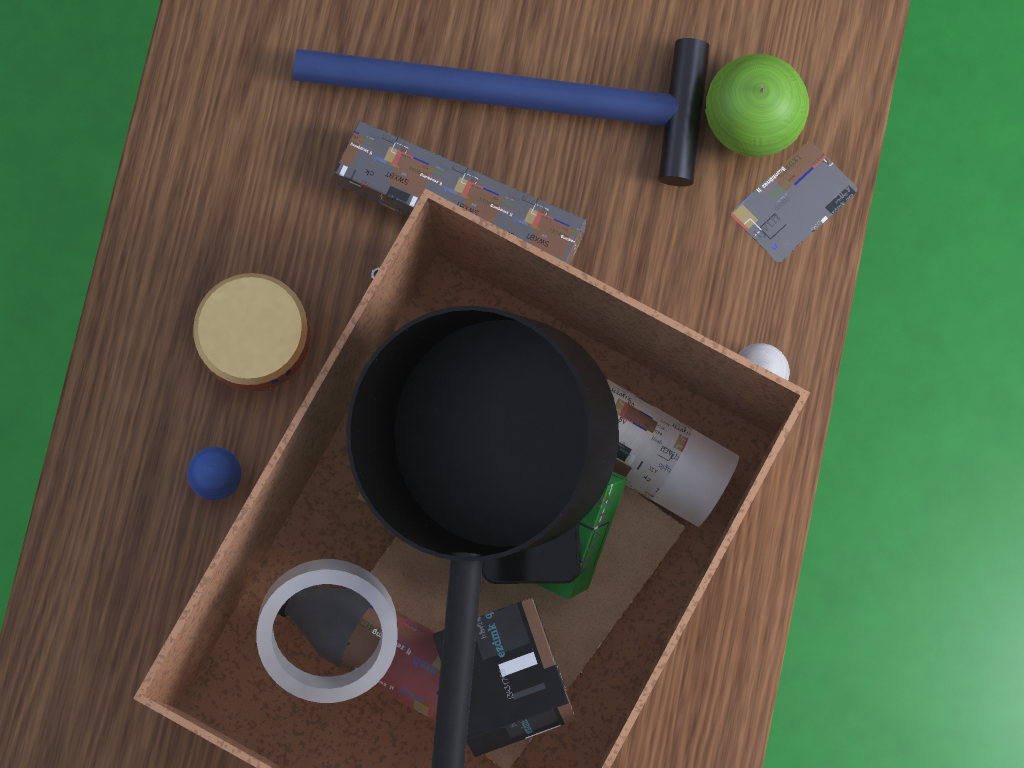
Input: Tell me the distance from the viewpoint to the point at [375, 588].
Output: 1.64 m
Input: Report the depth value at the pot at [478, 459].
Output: 1.68 m
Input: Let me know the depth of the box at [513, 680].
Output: 1.63 m
